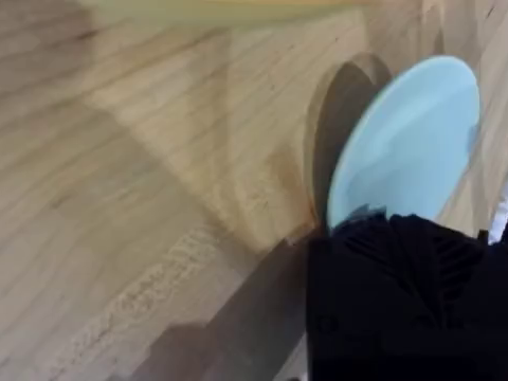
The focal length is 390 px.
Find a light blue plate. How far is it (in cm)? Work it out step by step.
Position in the image: (409, 149)
Opposite edges: (379, 208), (455, 58)
Apparent span = sqrt((455 - 379)**2 + (208 - 58)**2) = 168 px
Real span ~ 7.8 cm
Depth = focal length * real span / apparent span = 390 * 7.8 / 168 = 18.1 cm
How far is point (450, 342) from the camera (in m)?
0.106
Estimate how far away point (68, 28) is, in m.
0.082
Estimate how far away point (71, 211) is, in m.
0.087
